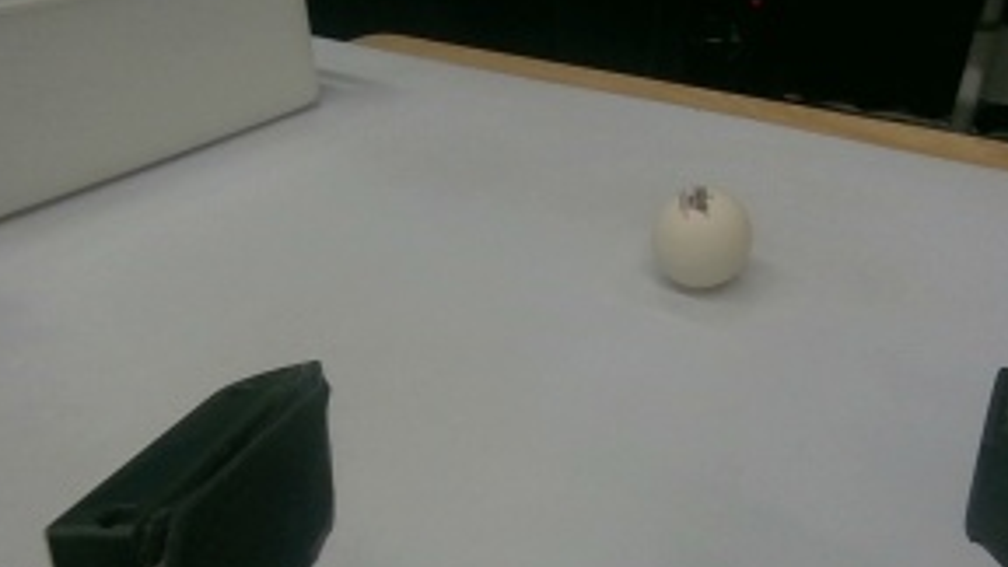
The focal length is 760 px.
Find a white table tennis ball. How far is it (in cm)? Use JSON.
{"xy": [705, 232], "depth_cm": 29.0}
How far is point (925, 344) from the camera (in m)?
0.283
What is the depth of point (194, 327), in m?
0.305
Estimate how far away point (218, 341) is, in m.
0.297
